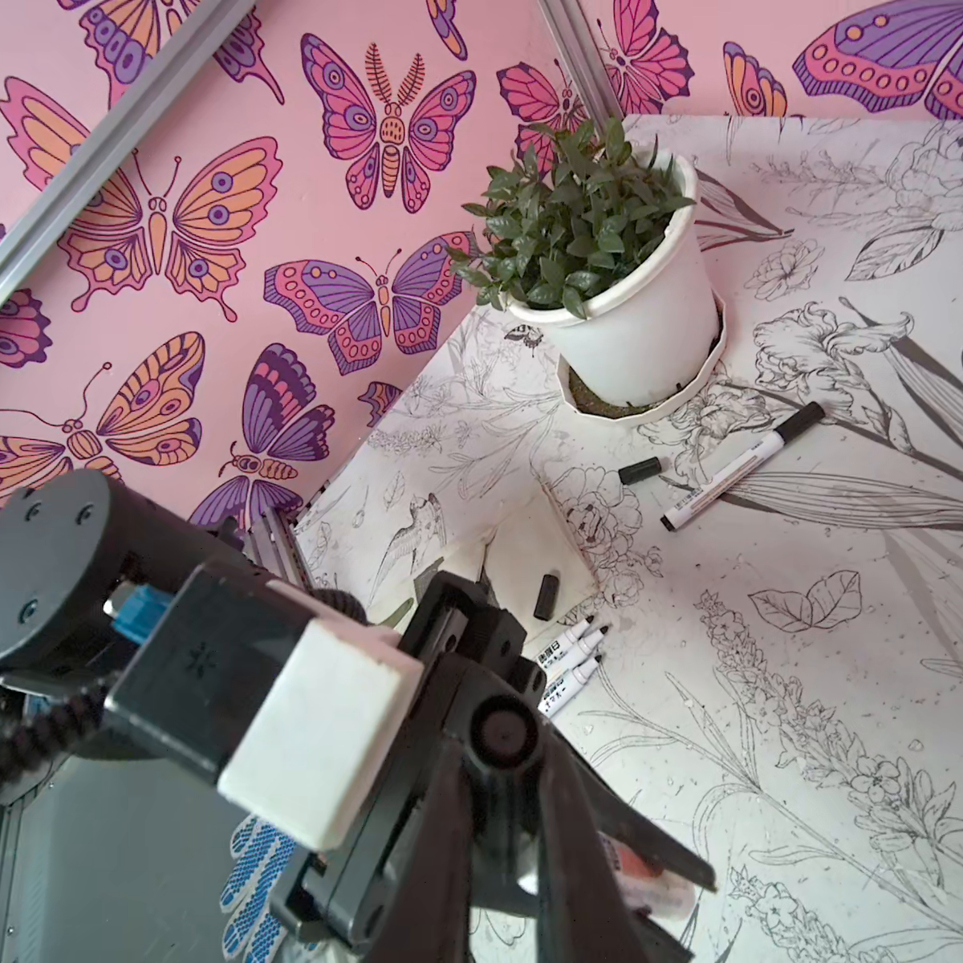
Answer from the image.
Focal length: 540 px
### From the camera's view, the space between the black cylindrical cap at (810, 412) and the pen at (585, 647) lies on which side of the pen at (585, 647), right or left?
right

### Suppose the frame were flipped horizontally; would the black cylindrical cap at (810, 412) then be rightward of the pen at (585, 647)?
no

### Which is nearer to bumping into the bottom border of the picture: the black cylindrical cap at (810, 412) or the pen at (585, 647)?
the pen

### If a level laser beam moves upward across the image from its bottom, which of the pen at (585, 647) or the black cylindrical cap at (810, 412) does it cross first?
the pen

